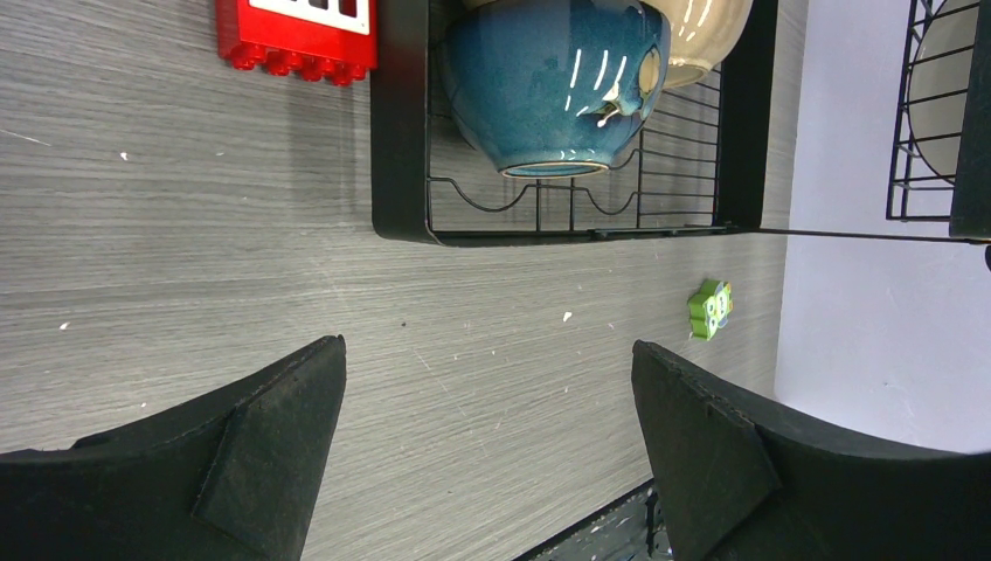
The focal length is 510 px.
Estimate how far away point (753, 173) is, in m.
0.50
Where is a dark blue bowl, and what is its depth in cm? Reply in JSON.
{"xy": [552, 63], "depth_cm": 22.1}
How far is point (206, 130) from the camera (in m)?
0.23
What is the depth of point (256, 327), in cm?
25.0
